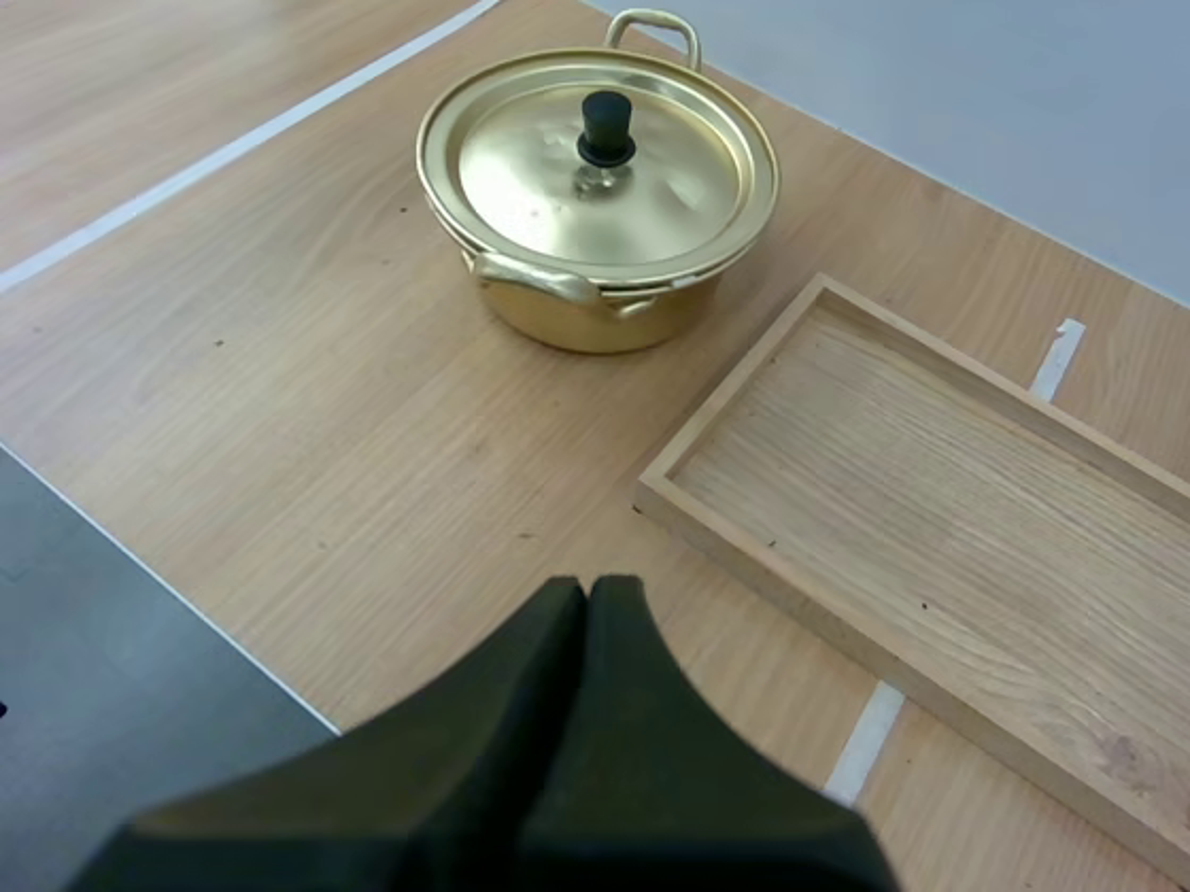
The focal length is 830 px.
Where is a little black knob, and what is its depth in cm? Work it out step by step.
Position in the image: (606, 126)
Endpoints: (605, 90), (605, 168)
Size in the image = 168 - 90 = 78 px
Actual size ≈ 3.4 cm
Distance = focal length × actual size / size in the image = 830 × 3.4 / 78 = 36.2 cm
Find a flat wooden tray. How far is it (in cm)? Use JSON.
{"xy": [957, 512], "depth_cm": 37.5}
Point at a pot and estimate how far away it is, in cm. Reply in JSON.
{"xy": [598, 192], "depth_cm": 37.3}
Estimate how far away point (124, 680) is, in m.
0.971
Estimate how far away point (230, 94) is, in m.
0.493
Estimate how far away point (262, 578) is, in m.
0.327
